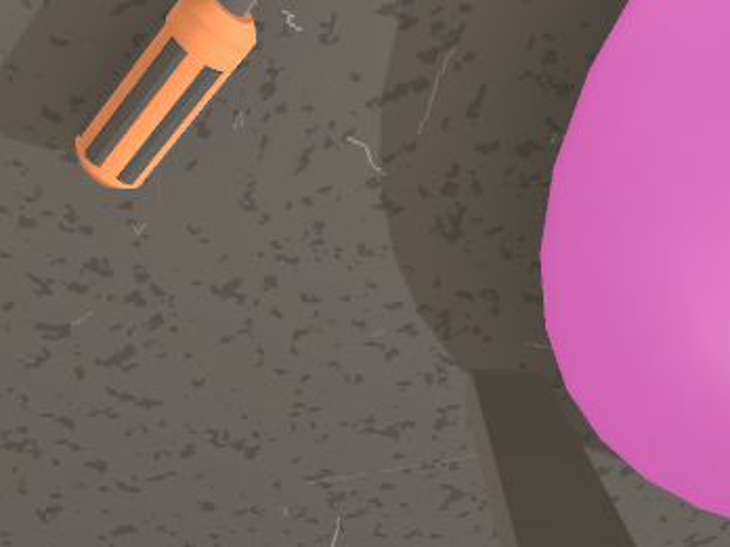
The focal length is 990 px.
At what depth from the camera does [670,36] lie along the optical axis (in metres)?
0.20

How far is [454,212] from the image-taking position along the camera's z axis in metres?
0.24

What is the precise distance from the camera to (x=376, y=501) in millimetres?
316

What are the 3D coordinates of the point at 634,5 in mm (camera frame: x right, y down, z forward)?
(50, -50, 187)

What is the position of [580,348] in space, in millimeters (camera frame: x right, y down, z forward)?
(52, 18, 249)

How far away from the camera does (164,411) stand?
0.911 ft

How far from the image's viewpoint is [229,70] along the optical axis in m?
0.19

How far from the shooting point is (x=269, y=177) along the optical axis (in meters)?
0.23

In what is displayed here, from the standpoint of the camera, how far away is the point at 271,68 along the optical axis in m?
0.21

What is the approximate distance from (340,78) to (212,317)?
3.01 inches

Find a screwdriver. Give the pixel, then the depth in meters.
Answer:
(221, 17), 0.184 meters

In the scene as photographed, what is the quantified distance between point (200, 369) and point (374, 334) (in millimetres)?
48

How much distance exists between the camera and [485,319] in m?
0.27
